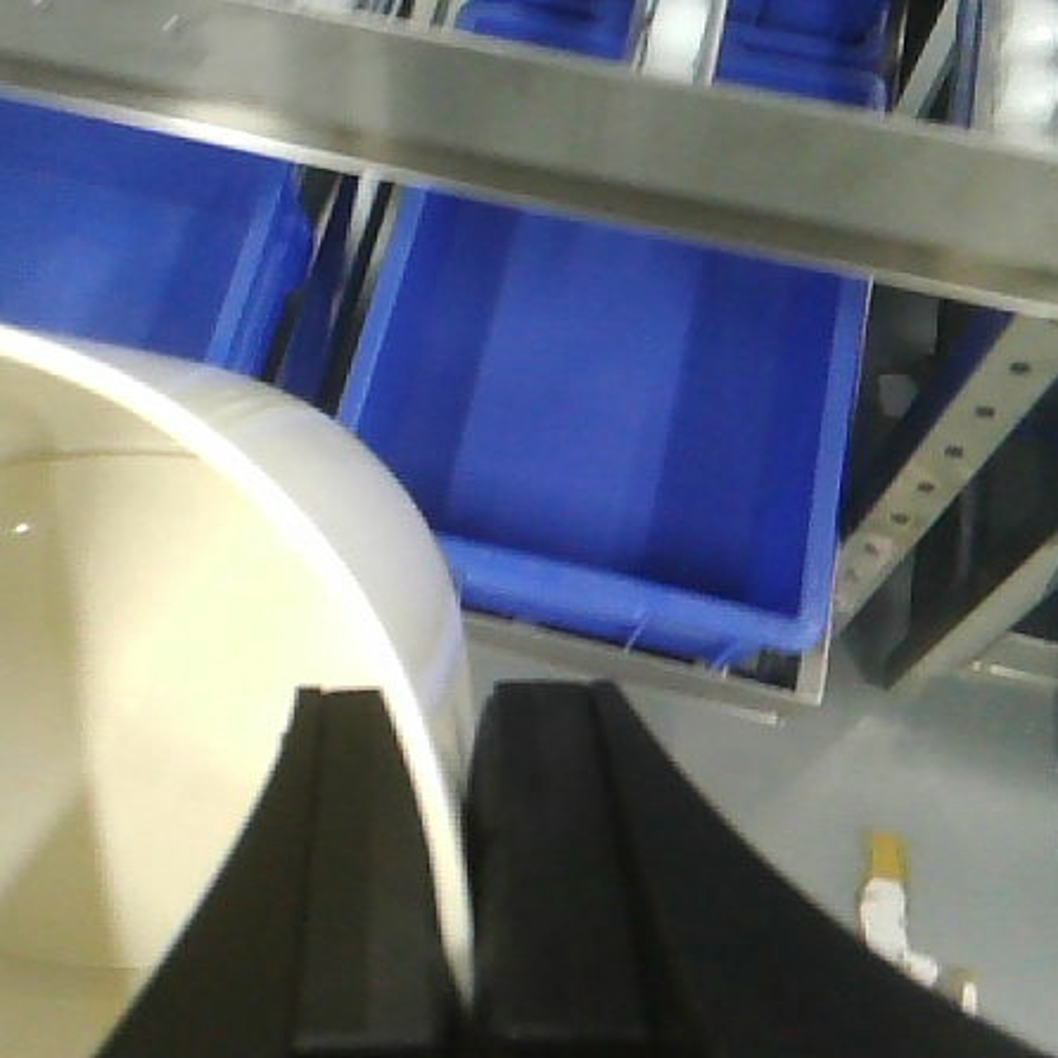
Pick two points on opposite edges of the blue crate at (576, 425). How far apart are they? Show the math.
True size ≈ 37.8 cm
Endpoints: (350, 377), (838, 482)
Apparent size = √((838 - 350)² + (482 - 377)²) = 499 px
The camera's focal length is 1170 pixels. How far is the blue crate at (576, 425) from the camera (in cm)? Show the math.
Distance from the camera = focal length × true size / apparent size = 1170 × 37.8 / 499 = 88.6 cm
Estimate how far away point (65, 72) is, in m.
0.516
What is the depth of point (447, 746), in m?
0.099
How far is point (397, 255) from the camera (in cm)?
89.1
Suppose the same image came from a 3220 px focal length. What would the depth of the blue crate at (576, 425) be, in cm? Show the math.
Distance from the camera = focal length × true size / apparent size = 3220 × 37.8 / 499 = 243.9 cm
